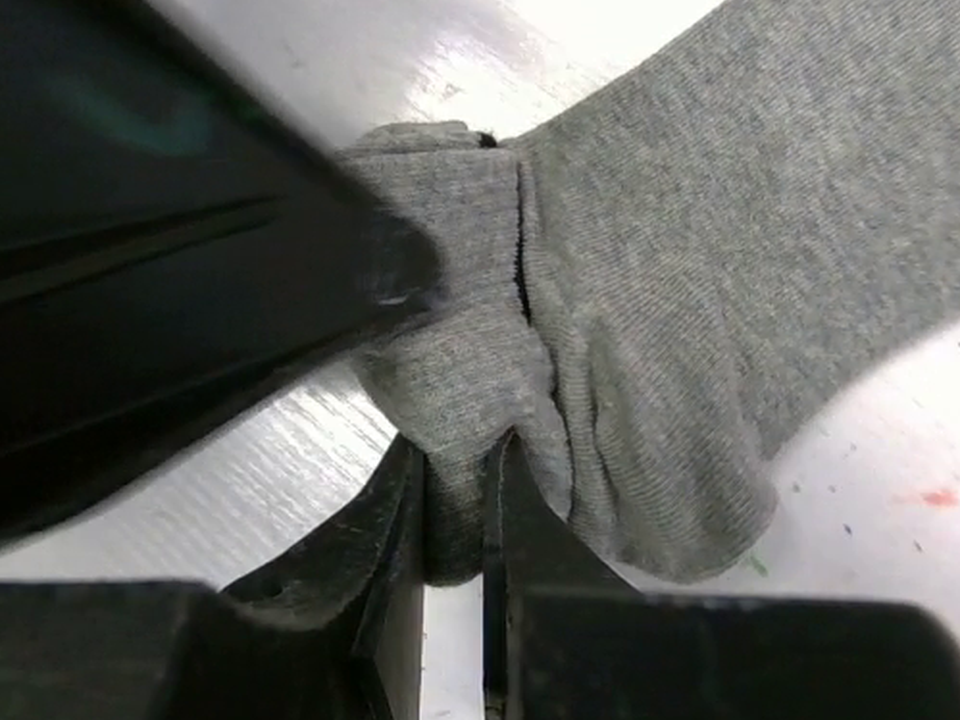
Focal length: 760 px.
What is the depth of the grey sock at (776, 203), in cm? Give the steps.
Physical span ~ 7.4 cm
Edges: (651, 58), (899, 345)
Apparent span = sqrt((899 - 651)**2 + (345 - 58)**2) = 379 px
Depth = focal length * physical span / apparent span = 760 * 7.4 / 379 = 14.8 cm
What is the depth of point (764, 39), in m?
0.147
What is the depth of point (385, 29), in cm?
16.3
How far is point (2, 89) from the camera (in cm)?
7.6
